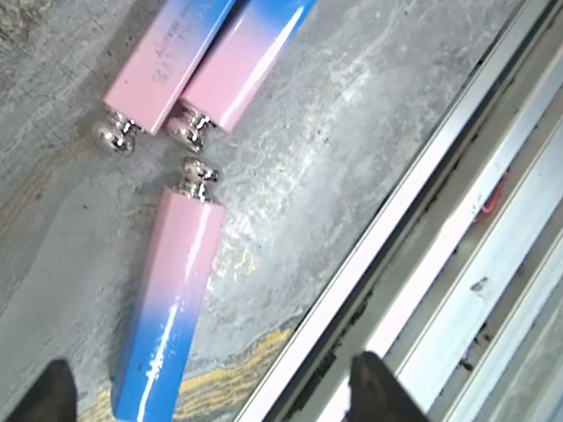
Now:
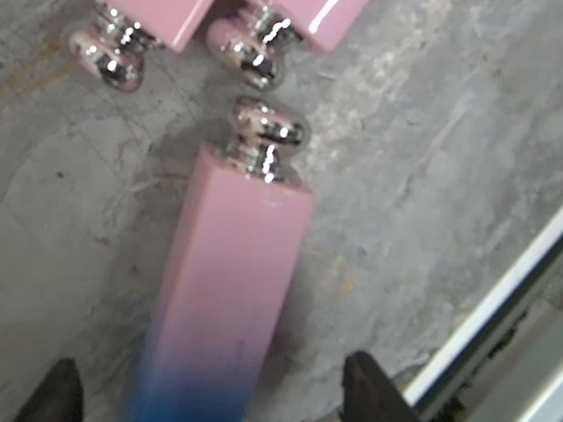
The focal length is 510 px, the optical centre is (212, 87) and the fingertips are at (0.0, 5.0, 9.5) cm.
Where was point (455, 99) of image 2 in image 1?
[305, 155]
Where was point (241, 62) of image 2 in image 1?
[185, 139]
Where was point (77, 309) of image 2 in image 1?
[94, 289]
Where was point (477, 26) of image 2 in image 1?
[313, 115]
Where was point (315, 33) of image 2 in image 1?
[222, 124]
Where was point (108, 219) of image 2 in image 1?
[112, 232]
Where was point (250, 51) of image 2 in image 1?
[190, 133]
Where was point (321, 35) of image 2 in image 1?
[225, 125]
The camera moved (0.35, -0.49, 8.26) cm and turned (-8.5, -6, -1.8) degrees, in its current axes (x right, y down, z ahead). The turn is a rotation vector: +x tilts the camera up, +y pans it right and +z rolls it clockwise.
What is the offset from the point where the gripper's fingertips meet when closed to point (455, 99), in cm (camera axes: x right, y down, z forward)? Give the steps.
Same point in image 1: (305, 155)
Lens distortion: small
Corrected for the turn = (305, 155) rotated by (8.5, 6, 1.8) degrees = (359, 83)
Parallax in x = 359 - 455 = -96 px
Pixels from centre = 359 - 212 = 147 px
Depth = (focal length × move right - pixels from centre × move ahead) / parallax = (510 × 0.35 - 147 × 8.26) / (-96) = (178.5 - 1214.22) / (-96) = -1035.72 / (-96) = 10.8 cm
Right of the camera = (x - centre x) × depth / focal length = (455 - 212) × 10.8 / 510 = 5.1 cm
Down from the camera = (y - centre y) × depth / focal length = (99 - 87) × 10.8 / 510 = 0.3 cm
From the fingertips = (right, down, depth) - fingertips = (5.1, 0.3, 10.8) - (0.0, 5.0, 9.5) = (5.1, -4.7, 1.3) cm
Would the fingertips close on that exact spot? no
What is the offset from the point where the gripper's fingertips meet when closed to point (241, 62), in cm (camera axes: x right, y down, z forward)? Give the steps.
Same point in image 1: (185, 139)
Lens distortion: small
Corrected for the turn = (185, 139) rotated by (8.5, 6, 1.8) degrees = (238, 63)
Parallax in x = 238 - 241 = -3 px, too small to triangulate
Depth ≈ 8.6 cm
Right of the camera = (x - centre x) × depth / focal length = (241 - 212) × 8.6 / 510 = 0.5 cm
Down from the camera = (y - centre y) × depth / focal length = (62 - 87) × 8.6 / 510 = -0.4 cm
From the fingertips = (right, down, depth) - fingertips = (0.5, -0.4, 8.6) - (0.0, 5.0, 9.5) = (0.5, -5.4, -0.9) cm
Would the fingertips close on that exact spot? no
